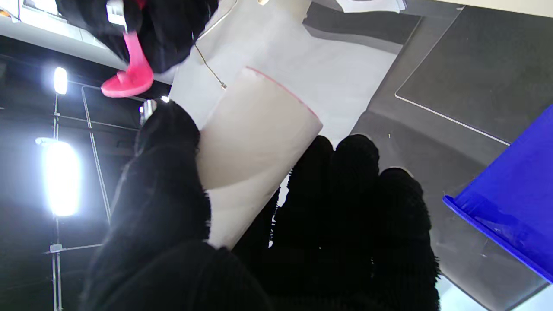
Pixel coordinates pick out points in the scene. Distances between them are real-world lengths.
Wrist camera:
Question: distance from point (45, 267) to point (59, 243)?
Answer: 0.8 ft

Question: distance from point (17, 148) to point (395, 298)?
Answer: 14.2 ft

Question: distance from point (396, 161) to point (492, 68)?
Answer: 0.7 ft

